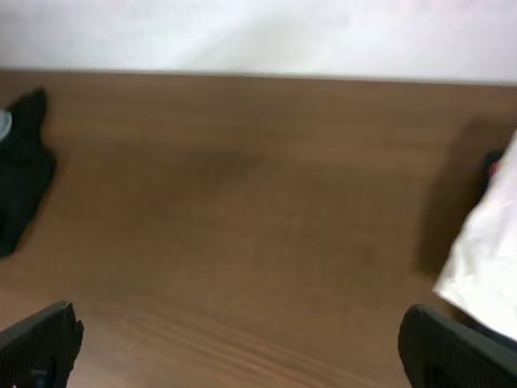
How far ahead of the fingertips is the cloth @ x=514, y=275, measured along the gripper's pointing direction?
(a) 12 inches
(b) 7 inches
(b) 7 inches
How far across, left or right, is the cloth @ x=514, y=275 from the jaws?
(a) left: 9 inches
(b) right: 9 inches
(b) right: 9 inches
